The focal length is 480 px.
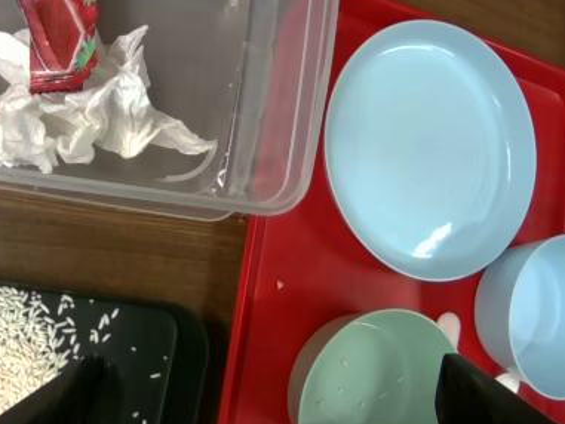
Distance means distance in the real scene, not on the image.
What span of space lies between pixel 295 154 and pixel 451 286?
0.703ft

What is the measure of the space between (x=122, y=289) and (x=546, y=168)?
1.150ft

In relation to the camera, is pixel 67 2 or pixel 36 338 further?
pixel 36 338

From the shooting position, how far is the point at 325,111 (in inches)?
12.95

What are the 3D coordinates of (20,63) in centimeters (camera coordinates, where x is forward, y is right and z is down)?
(22.7, -12.5, -7.1)

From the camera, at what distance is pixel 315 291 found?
32.4cm

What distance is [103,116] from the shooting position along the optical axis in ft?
0.770

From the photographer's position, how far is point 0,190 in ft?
0.846

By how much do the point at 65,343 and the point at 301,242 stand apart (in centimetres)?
15.3

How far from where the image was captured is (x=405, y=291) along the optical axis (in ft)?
1.150

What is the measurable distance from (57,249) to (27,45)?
0.108m

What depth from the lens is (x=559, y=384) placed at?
356 mm

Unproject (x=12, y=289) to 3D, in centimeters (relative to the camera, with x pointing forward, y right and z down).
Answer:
(25.6, -14.4, 4.2)

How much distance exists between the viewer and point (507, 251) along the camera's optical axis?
373mm

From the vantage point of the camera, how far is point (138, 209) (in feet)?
0.928

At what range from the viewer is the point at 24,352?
0.257 metres

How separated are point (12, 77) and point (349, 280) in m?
0.234

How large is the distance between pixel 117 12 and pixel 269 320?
0.210 meters

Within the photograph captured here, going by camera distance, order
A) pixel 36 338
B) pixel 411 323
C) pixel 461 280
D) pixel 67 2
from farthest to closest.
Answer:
pixel 461 280, pixel 411 323, pixel 36 338, pixel 67 2

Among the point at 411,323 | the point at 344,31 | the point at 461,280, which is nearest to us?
the point at 411,323

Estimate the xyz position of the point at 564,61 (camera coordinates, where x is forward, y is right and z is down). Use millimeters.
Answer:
(422, 249, -133)

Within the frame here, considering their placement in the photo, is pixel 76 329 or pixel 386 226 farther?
pixel 386 226

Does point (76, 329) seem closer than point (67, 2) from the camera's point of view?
No
